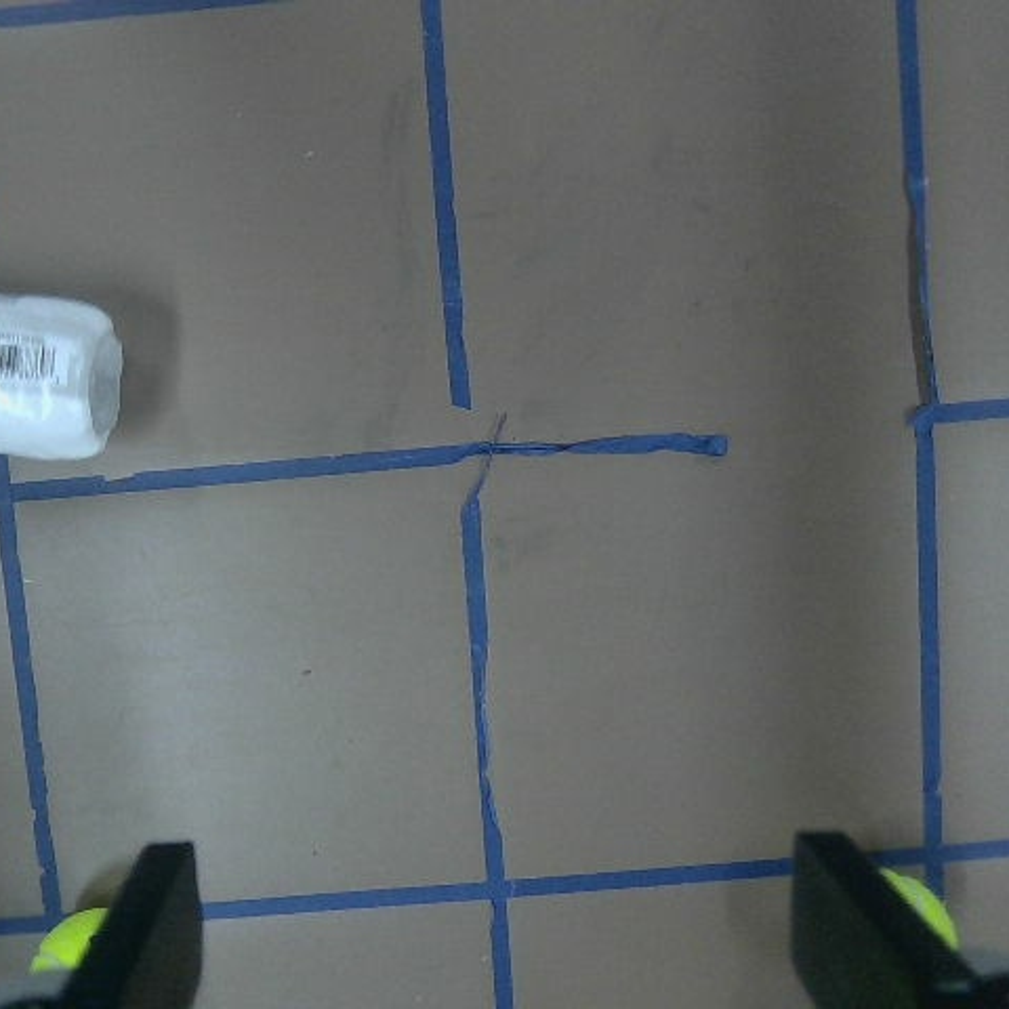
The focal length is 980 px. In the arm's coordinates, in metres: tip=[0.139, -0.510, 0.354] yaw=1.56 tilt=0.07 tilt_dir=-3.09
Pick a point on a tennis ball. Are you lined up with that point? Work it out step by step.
Tennis ball: pixel (64, 946)
Spot straight below the gripper: (448, 590)
Gap right in the image ≈ -0.198 m
Gap up in the image ≈ -0.173 m
Image right, in the arm's axes = (cos(yaw), sin(yaw)) = (cos(1.56), sin(1.56)) = (0.011, 1.000)
Image up, in the arm's axes = (-sin(yaw), cos(yaw)) = (-1.000, 0.011)
Move = gap right × image right + gap up × image up = -0.198 × (0.011, 1.000) + (-0.173) × (-1.000, 0.011) = (0.171, -0.200) m
Goal = tip + move = (0.139, -0.510) + (0.171, -0.200) = (0.310, -0.710) m
Distance to move = √(0.171² + (-0.200)²) = 0.263 m
Lined up (within 0.02 m)? 0.263 ≥ 0.02, so no
